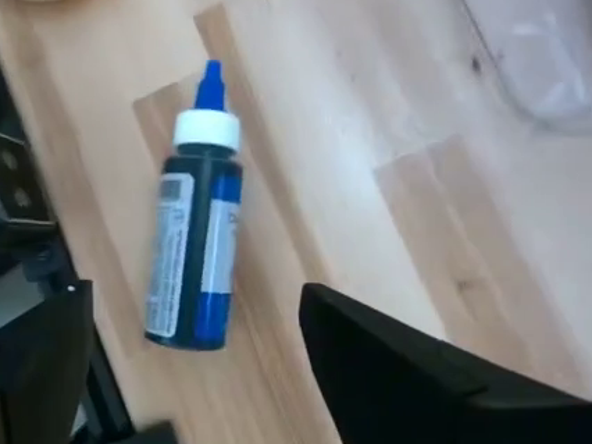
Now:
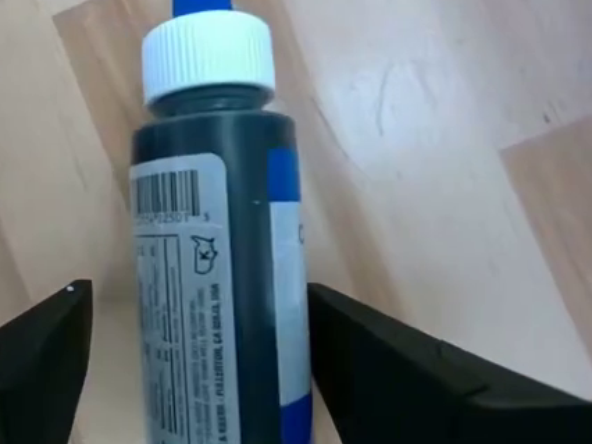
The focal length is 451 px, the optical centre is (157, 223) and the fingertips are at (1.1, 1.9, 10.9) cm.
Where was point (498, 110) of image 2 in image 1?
[370, 149]
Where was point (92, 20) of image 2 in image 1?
[151, 104]
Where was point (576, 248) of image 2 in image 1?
[412, 220]
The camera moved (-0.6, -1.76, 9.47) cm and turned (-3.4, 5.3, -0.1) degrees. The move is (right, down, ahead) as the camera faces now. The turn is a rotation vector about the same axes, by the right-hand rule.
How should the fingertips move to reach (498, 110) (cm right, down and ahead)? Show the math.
Same point in image 1: (370, 149)
Lens distortion: small
Without the rotation = (370, 149) rotated by (3.4, -5.3, 0.1) degrees = (323, 125)
Parallax in x = 323 - 498 = -175 px
Pixels from centre = 323 - 157 = 166 px
Depth = (focal length * move right - pixels from centre * move ahead) / parallax = (451 * (-0.6) - 166 * 9.47) / (-175) = (-270.6 - 1572.02) / (-175) = -1842.62 / (-175) = 10.5 cm
Right of the camera = (x - centre x) * depth / focal length = (498 - 157) * 10.5 / 451 = 7.9 cm
Down from the camera = (y - centre y) * depth / focal length = (110 - 223) * 10.5 / 451 = -2.6 cm
Offset = (right, down, depth) - fingertips = (7.9, -2.6, 10.5) - (1.1, 1.9, 10.9) = (6.8, -4.5, -0.4) cm
Between the fingers? no
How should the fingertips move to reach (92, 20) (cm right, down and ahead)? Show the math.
Same point in image 1: (151, 104)
Lens distortion: small
Without the rotation = (151, 104) rotated by (3.4, -5.3, 0.1) degrees = (109, 74)
Parallax in y = 74 - 20 = 54 px
Pixels from centre = 74 - 223 = -149 px
Depth = (focal length * move down - pixels from centre * move ahead) / parallax = (451 * (-1.76) - (-149) * 9.47) / 54 = (-793.76 - (-1411.03)) / 54 = 617.27 / 54 = 11.4 cm
Right of the camera = (x - centre x) * depth / focal length = (92 - 157) * 11.4 / 451 = -1.6 cm
Down from the camera = (y - centre y) * depth / focal length = (20 - 223) * 11.4 / 451 = -5.1 cm
Offset = (right, down, depth) - fingertips = (-1.6, -5.1, 11.4) - (1.1, 1.9, 10.9) = (-2.7, -7.0, 0.5) cm
Between the fingers? no
